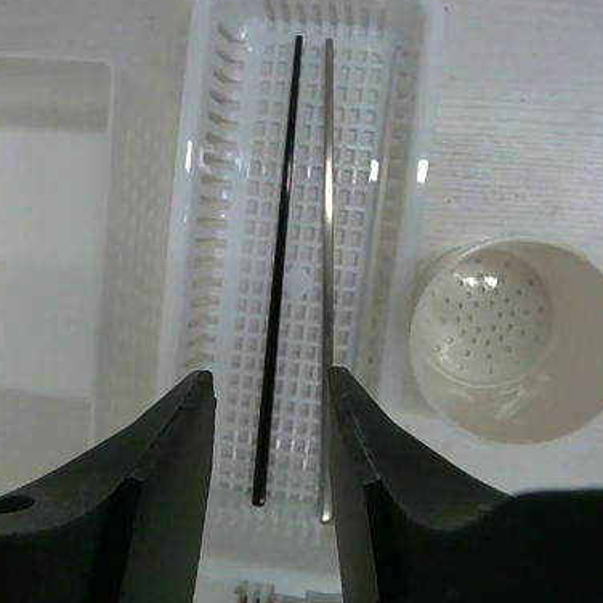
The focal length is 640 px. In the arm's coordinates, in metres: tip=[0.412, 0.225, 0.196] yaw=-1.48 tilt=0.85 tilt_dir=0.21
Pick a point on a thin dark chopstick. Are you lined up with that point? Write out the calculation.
Thin dark chopstick: pixel (262, 461)
Where the gripper would land if it went straight down: (327, 329)
Error right in the picture ≈ -0.034 m
Error up in the picture ≈ -0.067 m
Picture right, in the arm's axes = (cos(yaw), sin(yaw)) = (cos(-1.48), sin(-1.48)) = (0.091, -0.996)
Picture up, in the arm's axes = (-sin(yaw), cos(yaw)) = (0.996, 0.091)
Move = error right · picture right + error up · picture up = -0.034 · (0.091, -0.996) + (-0.067) · (0.996, 0.091) = (-0.070, 0.028) m
Goal = tip + move = (0.412, 0.225) + (-0.070, 0.028) = (0.342, 0.253) m
Distance to move = √((-0.070)² + 0.028²) = 0.075 m
Lined up (within 0.02 m)? 0.075 ≥ 0.02, so no
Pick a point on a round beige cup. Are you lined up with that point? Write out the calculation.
Round beige cup: pixel (522, 327)
Where the gripper would land if it went straight down: (327, 329)
Error right in the picture ≈ 0.090 m
Error up in the picture ≈ 0.000 m
Picture right, in the arm's axes = (cos(yaw), sin(yaw)) = (cos(-1.48), sin(-1.48)) = (0.091, -0.996)
Picture up, in the arm's axes = (-sin(yaw), cos(yaw)) = (0.996, 0.091)
Move = error right · picture right + error up · picture up = 0.090 · (0.091, -0.996) + 0.000 · (0.996, 0.091) = (0.008, -0.090) m
Goal = tip + move = (0.412, 0.225) + (0.008, -0.090) = (0.420, 0.135) m
Distance to move = √(0.008² + (-0.090)²) = 0.090 m
Lined up (within 0.02 m)? 0.090 ≥ 0.02, so no
